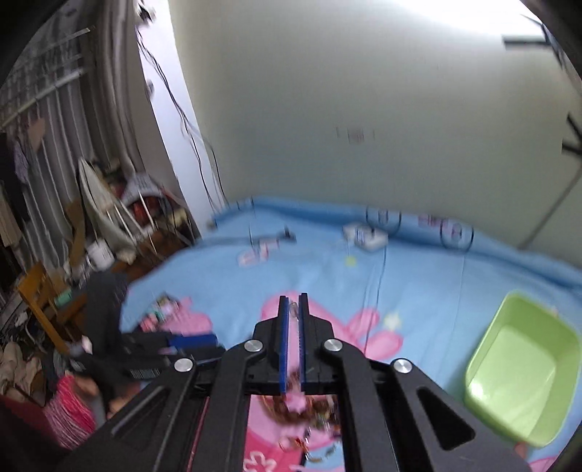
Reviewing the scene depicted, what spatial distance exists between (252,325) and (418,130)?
43.0 centimetres

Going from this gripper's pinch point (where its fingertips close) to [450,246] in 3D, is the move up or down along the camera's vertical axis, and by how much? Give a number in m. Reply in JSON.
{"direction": "up", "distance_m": 0.039}

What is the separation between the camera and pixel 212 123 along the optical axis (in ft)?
2.035

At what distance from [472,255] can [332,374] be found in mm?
391

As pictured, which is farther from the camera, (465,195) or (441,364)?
(465,195)

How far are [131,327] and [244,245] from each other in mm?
341

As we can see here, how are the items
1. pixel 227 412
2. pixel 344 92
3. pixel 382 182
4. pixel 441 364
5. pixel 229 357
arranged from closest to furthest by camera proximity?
pixel 227 412 → pixel 229 357 → pixel 441 364 → pixel 344 92 → pixel 382 182

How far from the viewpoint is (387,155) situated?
14.56 inches

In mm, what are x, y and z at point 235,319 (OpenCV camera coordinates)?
(-95, 119, 351)

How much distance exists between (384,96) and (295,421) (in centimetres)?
49.9

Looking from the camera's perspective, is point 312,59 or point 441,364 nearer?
point 441,364

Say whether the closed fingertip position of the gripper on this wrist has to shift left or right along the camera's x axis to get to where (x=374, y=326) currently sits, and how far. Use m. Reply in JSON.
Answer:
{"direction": "right", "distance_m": 0.111}

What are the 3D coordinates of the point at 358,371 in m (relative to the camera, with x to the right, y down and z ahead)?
(0.021, 0.041, 0.064)

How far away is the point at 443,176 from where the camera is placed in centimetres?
31.9

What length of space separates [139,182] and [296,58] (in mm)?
809

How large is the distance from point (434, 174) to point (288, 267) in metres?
0.331

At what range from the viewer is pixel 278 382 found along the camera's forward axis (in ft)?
0.213

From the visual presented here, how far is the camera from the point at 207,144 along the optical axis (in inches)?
27.51

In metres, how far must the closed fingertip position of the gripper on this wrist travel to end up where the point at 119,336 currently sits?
0.197

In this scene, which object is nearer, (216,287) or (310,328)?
(310,328)

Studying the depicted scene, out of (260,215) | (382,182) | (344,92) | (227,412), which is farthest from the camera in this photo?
(260,215)

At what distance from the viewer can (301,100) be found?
40.5 cm

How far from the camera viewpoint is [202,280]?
463mm

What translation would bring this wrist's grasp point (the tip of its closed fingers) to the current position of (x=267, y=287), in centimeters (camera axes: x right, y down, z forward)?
(-4.7, 3.5, 27.2)

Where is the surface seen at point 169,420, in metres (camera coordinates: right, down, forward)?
(-0.033, 0.046, 0.039)

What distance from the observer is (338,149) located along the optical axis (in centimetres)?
43.0

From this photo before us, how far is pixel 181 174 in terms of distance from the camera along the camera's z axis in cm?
68.4
